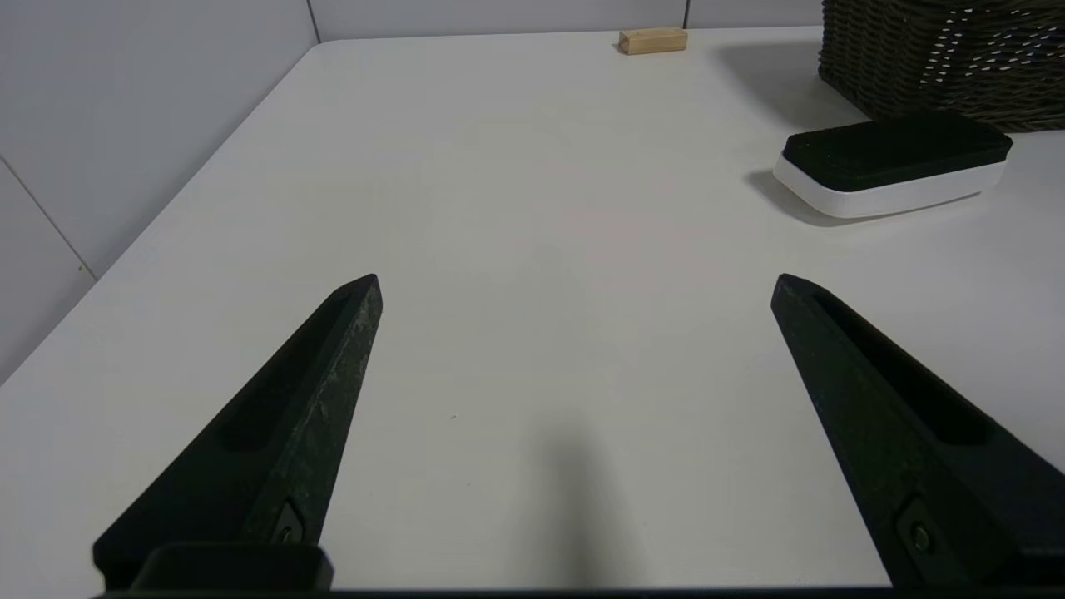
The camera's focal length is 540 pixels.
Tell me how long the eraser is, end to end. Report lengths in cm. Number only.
13.0
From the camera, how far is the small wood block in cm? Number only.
51.4
